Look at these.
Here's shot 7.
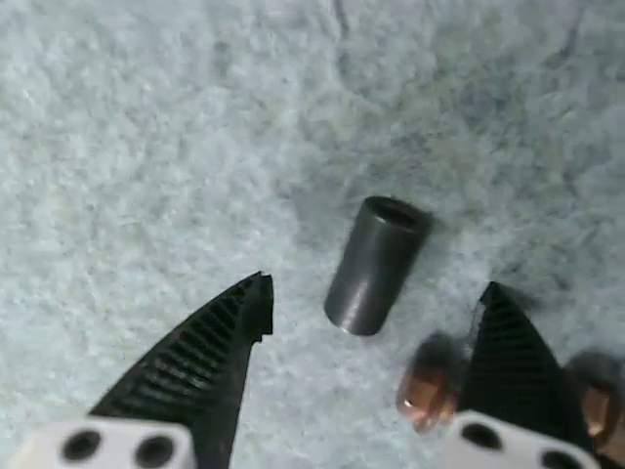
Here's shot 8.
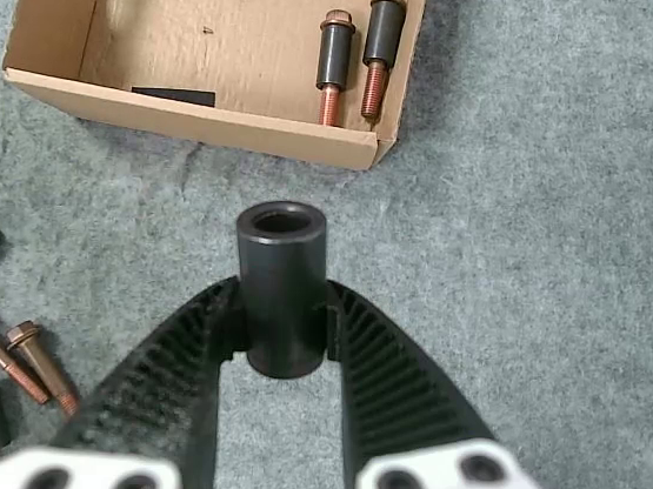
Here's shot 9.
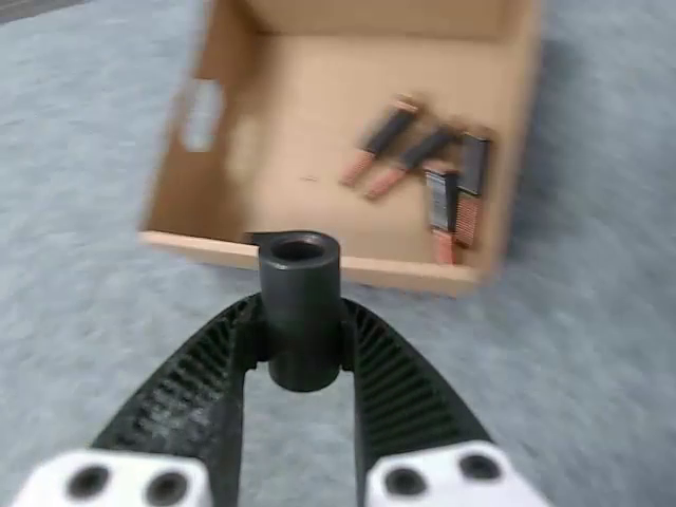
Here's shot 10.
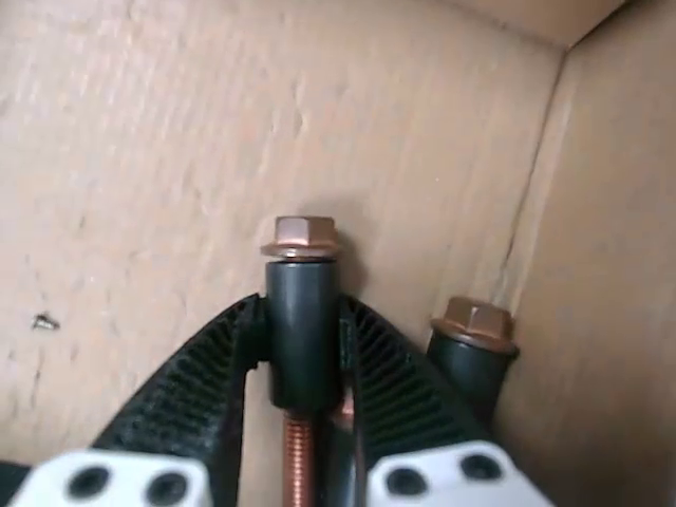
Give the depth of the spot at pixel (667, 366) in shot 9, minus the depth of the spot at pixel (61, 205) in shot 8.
-0.061 m
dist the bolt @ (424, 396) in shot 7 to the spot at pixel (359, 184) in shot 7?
0.065 m
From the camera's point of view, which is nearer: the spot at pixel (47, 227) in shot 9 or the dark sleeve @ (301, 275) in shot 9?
the dark sleeve @ (301, 275) in shot 9
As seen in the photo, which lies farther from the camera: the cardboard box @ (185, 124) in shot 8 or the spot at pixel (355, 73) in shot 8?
the spot at pixel (355, 73) in shot 8
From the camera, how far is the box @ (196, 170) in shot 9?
0.329 m
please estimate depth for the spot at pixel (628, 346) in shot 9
0.263 m
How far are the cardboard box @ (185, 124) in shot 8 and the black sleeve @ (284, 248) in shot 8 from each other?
0.180 m
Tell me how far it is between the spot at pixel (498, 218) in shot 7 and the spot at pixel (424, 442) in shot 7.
0.084 m
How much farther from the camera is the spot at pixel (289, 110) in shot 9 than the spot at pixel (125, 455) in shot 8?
0.270 m
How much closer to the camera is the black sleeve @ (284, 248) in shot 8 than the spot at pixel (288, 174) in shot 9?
0.222 m
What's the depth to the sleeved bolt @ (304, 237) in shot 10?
0.109 m
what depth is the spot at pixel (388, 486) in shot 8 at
0.080 m
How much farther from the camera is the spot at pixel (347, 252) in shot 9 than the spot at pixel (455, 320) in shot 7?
0.187 m
